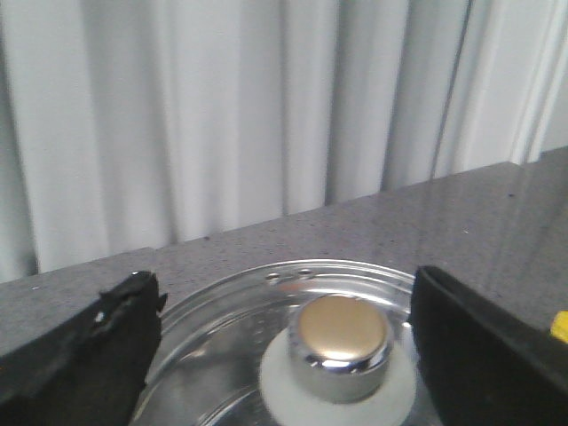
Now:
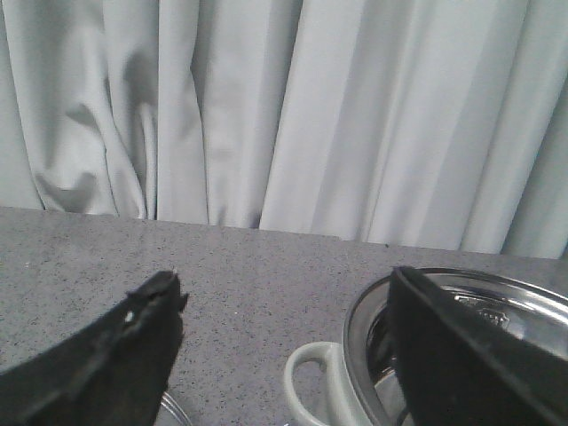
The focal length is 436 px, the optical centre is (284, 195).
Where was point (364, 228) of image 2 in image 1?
[176, 226]
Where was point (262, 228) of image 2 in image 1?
[43, 271]
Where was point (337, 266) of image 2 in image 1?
hidden
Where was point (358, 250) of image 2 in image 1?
[171, 257]
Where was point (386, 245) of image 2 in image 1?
[206, 237]
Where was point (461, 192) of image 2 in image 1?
[265, 157]
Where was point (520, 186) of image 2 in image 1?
[322, 135]
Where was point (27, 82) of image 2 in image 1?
out of view
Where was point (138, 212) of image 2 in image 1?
out of view
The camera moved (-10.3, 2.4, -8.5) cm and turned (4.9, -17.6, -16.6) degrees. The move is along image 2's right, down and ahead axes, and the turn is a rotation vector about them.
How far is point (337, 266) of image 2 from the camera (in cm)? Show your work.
In image 1: hidden, so can't triangulate
Depth ≈ 61.2 cm
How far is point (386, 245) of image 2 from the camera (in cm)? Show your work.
In image 1: (206, 237)
Lens distortion: small
With the camera's turn undone = (206, 237) rotated by (-4.9, 17.6, 16.6) degrees = (325, 269)
Shift in x = 325 - 386 = -61 px
Pixels from centre = 325 - 284 = 41 px
Depth = (focal length * move right - pixels from centre * move ahead) / shift = (436 * (-10.3) - 41 * (-8.5)) / (-61) = (-4490.8 - (-348.5)) / (-61) = -4142.3 / (-61) = 67.9 cm
